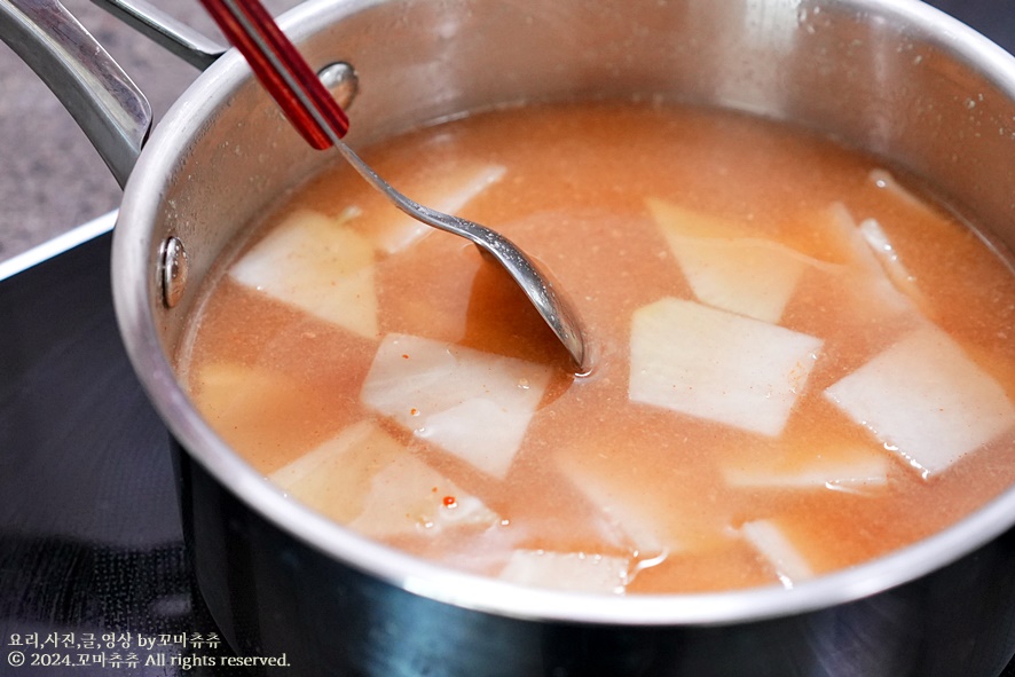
The white radish slice at 379,486: more than 24 centimetres from the lens or not? Return a boolean.
=> True
Distance between the spot at pixel 805,558 and the white radish slice at 379,486 please
Round it. Spell it out.
=> Eight centimetres
which is deeper the spot at pixel 61,353 or the spot at pixel 805,558
=> The spot at pixel 61,353
Can you tell how far the metal pot handle rivet at 172,270 is from the camera? Round it. Spell it out.
=> Thirty-five centimetres
Could you estimate how far the spot at pixel 730,465 is from the camera? Round it. Spell it out.
=> Thirty-four centimetres
What distance separates the spot at pixel 430,324 from the camera? Round it. Spell it out.
=> Thirty-seven centimetres
